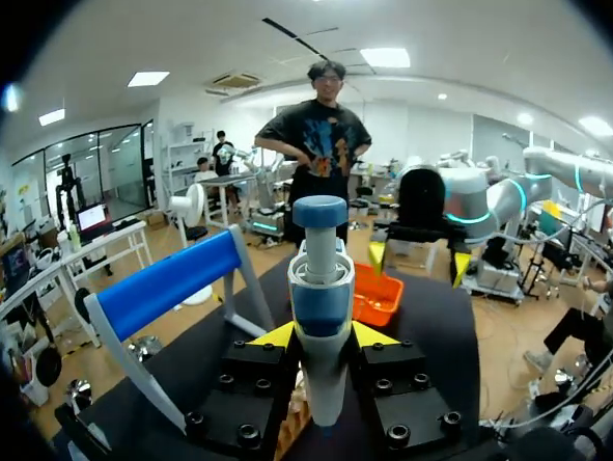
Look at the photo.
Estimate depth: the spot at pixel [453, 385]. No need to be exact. about 12 in
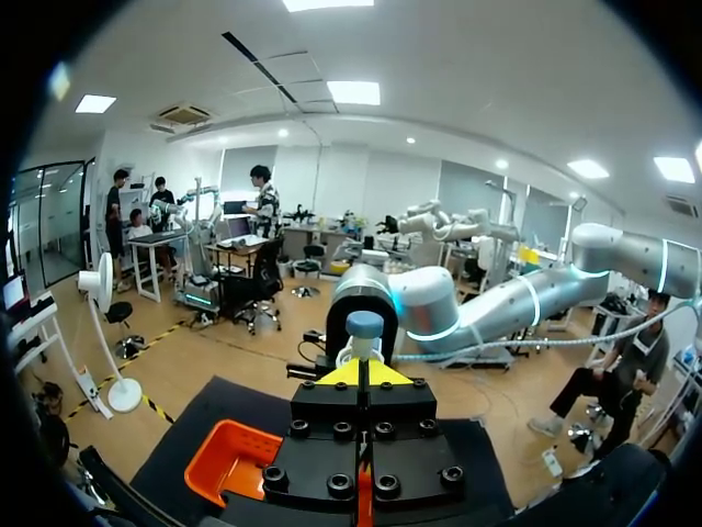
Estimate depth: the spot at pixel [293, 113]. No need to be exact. about 113 in
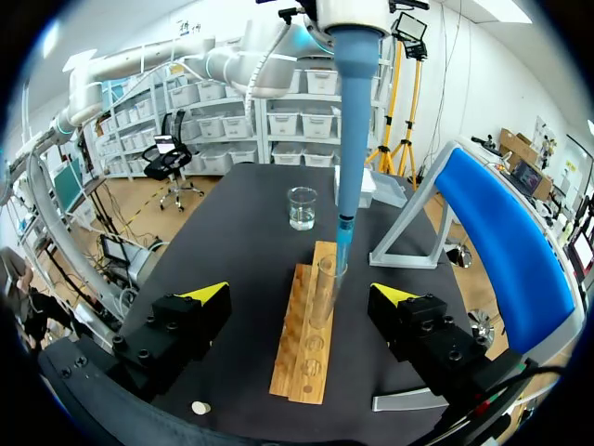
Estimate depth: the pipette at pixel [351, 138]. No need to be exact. about 3 in
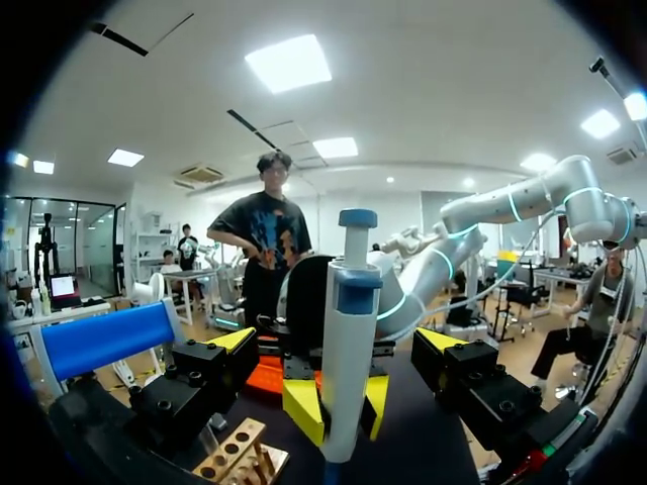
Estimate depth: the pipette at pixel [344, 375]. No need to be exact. about 3 in
